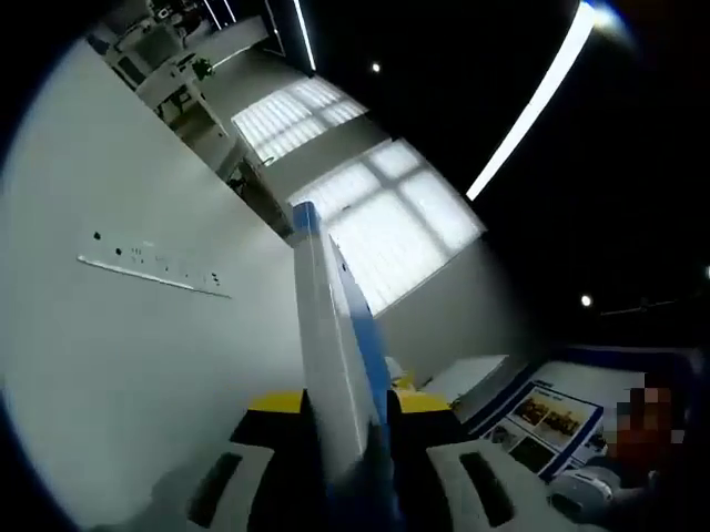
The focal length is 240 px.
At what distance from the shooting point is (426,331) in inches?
92.92

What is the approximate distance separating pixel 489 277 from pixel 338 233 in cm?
182.1

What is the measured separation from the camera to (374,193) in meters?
2.62

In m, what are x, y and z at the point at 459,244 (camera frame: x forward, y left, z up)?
(2.471, -1.237, 0.431)

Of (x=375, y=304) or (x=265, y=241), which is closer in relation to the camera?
(x=265, y=241)

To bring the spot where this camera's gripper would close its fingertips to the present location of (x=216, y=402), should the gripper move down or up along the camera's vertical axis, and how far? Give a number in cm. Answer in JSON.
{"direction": "down", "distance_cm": 7.1}

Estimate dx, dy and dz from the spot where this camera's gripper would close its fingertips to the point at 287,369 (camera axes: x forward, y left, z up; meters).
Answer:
(0.277, 0.116, -0.112)

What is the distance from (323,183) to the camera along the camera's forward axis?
268.2cm

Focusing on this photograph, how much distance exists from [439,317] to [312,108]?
139.96 inches

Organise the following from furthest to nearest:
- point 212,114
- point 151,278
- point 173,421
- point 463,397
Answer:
point 212,114, point 463,397, point 151,278, point 173,421

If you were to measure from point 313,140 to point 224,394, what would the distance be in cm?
333.3

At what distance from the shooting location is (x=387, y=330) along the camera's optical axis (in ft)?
7.86

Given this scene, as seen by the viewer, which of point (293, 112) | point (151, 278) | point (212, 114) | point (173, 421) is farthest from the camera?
point (293, 112)

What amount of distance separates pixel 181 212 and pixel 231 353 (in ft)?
0.92

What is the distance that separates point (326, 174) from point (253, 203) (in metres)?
0.96

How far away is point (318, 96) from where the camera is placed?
9.767 ft

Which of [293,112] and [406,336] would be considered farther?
[293,112]

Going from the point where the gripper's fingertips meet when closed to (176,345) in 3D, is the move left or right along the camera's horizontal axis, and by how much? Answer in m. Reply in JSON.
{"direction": "left", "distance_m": 0.174}

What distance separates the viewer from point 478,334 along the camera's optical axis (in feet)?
7.54

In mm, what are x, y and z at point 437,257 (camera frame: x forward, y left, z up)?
(2467, -946, 267)

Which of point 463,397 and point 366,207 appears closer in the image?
point 463,397

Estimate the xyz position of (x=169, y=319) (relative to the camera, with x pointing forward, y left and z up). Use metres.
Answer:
(0.190, 0.193, -0.040)

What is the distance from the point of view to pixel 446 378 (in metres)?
1.40

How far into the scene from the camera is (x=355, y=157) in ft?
8.84

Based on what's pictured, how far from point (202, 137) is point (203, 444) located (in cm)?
337.8

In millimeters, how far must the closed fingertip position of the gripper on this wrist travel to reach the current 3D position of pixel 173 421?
152

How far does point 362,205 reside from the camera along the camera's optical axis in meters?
2.61
